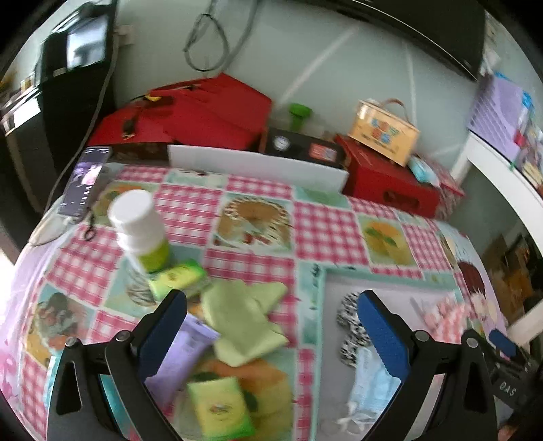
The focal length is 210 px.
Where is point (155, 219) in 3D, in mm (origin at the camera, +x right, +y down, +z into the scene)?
(-117, -14, 189)

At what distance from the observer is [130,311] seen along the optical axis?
0.192 meters

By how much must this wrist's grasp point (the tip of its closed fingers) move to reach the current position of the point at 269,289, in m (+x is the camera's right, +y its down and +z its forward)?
(-0.001, 0.033, 0.115)

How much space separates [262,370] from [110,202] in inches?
14.20

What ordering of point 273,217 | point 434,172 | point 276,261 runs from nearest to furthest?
point 276,261, point 273,217, point 434,172

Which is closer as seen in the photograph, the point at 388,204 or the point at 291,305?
the point at 291,305

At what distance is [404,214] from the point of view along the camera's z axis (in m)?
0.418

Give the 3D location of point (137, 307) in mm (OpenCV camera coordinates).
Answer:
(-157, 87, 198)

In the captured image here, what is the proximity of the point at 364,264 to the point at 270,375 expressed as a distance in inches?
8.42

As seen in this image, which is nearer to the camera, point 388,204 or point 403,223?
point 403,223

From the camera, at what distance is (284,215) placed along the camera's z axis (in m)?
0.340

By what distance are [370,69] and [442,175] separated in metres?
0.452

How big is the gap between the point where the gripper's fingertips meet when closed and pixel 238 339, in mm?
88

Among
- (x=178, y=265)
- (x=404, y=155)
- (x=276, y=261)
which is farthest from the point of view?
(x=404, y=155)

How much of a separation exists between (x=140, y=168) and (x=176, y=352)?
37.5cm

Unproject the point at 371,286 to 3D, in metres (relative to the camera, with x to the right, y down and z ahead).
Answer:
(0.143, 0.075, 0.264)

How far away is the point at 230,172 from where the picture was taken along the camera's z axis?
43.6cm

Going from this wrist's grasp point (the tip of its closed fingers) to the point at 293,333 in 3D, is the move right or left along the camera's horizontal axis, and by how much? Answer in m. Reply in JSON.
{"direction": "right", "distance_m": 0.025}

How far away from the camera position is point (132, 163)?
1.743 ft

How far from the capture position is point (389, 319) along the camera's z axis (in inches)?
3.05

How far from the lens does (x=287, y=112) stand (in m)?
0.610

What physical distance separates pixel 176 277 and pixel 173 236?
0.091m

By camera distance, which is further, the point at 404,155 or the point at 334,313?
the point at 404,155

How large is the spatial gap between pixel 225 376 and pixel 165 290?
110 mm

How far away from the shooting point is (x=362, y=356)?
179 millimetres

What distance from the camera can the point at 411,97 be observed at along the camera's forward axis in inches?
19.40

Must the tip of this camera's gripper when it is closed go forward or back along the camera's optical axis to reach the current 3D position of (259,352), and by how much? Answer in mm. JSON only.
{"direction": "forward", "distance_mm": 41}
